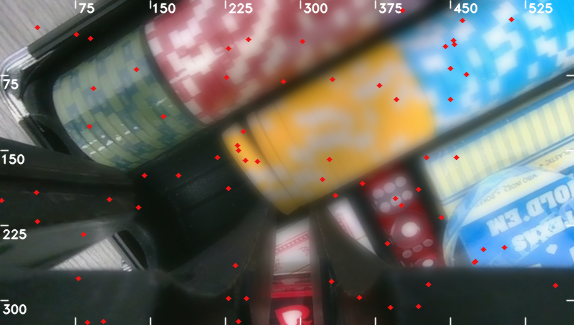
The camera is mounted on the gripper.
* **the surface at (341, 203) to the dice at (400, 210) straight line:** 24 mm
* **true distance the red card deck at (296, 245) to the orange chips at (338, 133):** 57 mm
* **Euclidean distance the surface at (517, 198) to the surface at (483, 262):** 29 mm
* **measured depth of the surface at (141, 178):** 154 mm
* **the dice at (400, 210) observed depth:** 150 mm
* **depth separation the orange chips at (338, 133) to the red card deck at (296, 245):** 34 mm
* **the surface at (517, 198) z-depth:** 143 mm
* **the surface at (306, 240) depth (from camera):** 155 mm
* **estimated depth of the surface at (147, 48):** 116 mm
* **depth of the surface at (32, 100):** 125 mm
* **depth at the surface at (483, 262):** 150 mm
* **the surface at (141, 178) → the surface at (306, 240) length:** 72 mm
